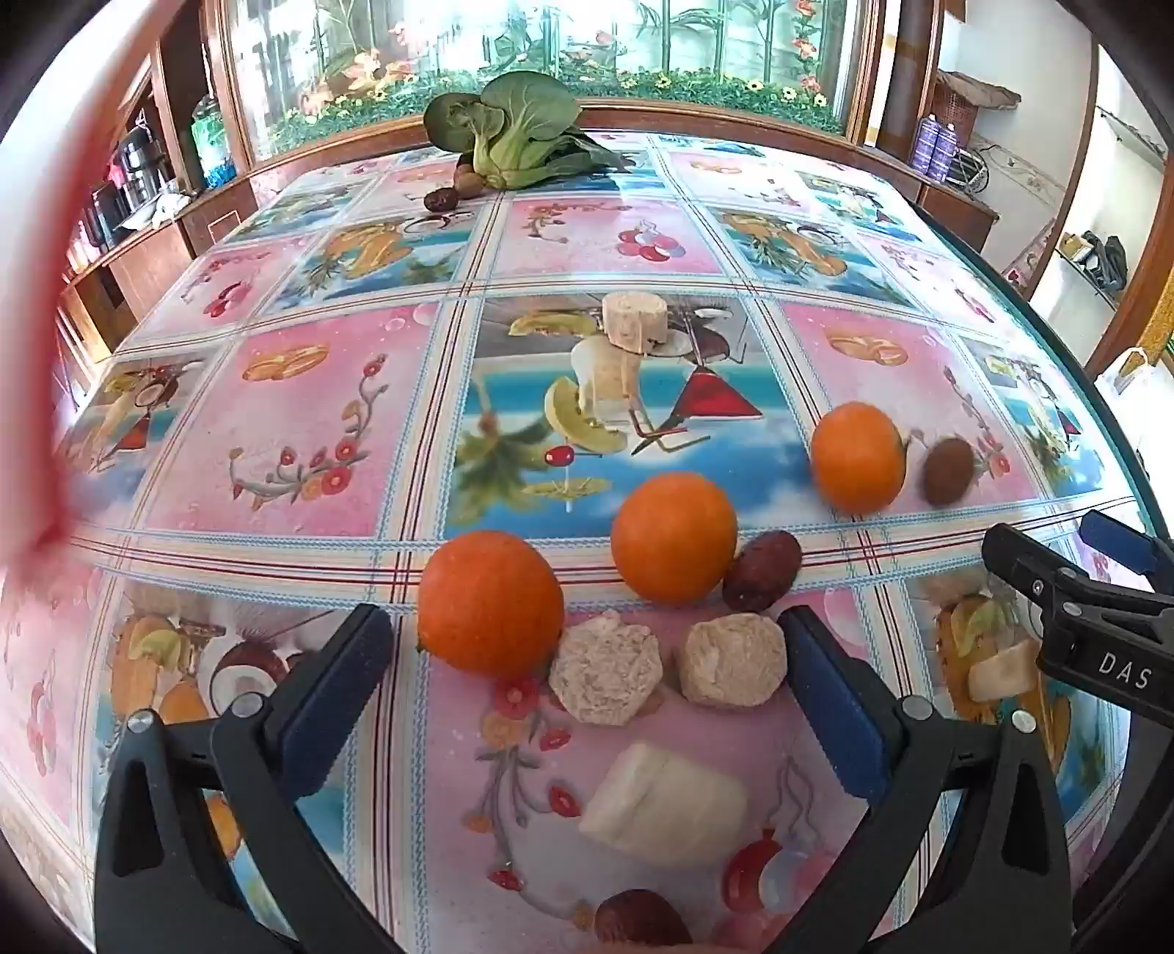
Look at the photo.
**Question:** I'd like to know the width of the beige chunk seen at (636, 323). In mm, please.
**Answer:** Just about 25 millimeters.

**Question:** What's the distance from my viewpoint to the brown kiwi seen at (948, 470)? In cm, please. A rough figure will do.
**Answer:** Roughly 13 centimeters.

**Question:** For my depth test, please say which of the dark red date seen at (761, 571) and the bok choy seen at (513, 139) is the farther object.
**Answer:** The bok choy is the more distant one.

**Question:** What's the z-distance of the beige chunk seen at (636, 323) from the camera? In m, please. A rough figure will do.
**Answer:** Roughly 0.16 meters.

